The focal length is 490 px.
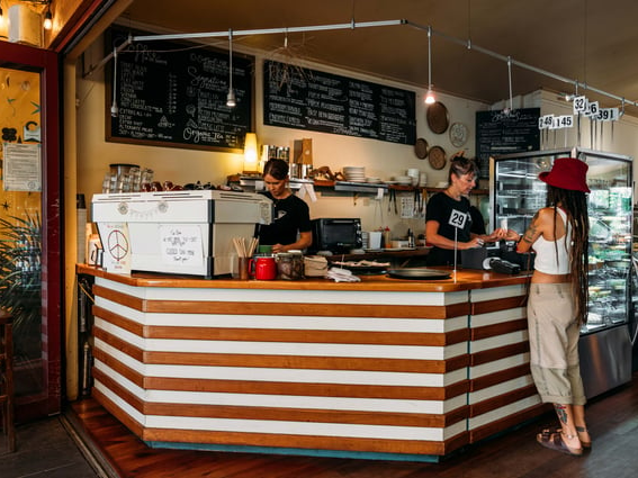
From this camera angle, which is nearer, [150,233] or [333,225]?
[150,233]

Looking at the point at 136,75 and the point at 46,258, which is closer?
the point at 46,258

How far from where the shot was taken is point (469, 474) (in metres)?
2.53

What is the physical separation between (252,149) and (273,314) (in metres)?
2.39

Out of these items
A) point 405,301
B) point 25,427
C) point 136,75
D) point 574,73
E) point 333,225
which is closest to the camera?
point 405,301

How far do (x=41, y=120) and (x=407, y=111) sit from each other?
13.9ft

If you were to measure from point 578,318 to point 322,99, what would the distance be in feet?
11.4

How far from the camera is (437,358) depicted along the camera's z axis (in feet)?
8.30

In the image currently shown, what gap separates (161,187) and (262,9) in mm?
1943

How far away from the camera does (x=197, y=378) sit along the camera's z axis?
267cm

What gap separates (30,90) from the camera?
3326 millimetres

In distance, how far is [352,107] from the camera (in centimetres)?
563

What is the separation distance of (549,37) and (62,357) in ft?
17.4

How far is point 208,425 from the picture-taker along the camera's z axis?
106 inches

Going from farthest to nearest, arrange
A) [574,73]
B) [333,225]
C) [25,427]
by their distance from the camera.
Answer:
[574,73] → [333,225] → [25,427]

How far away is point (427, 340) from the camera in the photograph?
8.32 feet

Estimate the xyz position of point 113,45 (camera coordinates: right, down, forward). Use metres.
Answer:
(-1.65, -1.55, 3.89)

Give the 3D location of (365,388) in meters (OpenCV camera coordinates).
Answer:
(0.24, 0.79, 2.59)

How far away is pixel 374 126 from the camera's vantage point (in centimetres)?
584

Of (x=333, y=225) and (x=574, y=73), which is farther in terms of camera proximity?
(x=574, y=73)

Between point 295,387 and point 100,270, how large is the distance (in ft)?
5.05

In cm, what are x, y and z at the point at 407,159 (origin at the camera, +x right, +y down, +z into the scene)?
(111, -100, 620)

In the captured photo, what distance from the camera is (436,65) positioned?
18.3 feet
